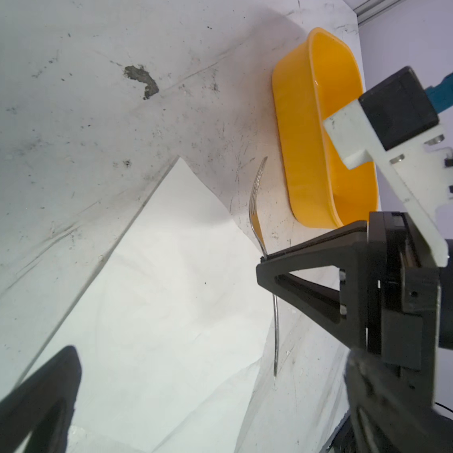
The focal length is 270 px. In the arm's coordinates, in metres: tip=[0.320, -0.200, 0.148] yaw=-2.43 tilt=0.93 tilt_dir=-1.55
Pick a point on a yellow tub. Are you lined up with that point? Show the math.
Yellow tub: at (325, 193)
Where the gripper would land if lowered vertically: (93, 316)
Gap right in the image ~ 0.229 m
Gap up in the image ~ 0.110 m
Image right, in the arm's axes = (cos(yaw), sin(yaw)) = (cos(-2.43), sin(-2.43)) = (-0.757, -0.653)
Image up, in the arm's axes = (-sin(yaw), cos(yaw)) = (0.653, -0.757)
Move = gap right * image right + gap up * image up = 0.229 * (-0.757, -0.653) + 0.110 * (0.653, -0.757) = (-0.102, -0.233) m
Goal = tip + move = (0.320, -0.200) + (-0.102, -0.233) = (0.218, -0.433) m
Distance to move = sqrt((-0.102)**2 + (-0.233)**2) = 0.254 m
Lined up (within 0.02 m)? 0.254 >= 0.02, so no
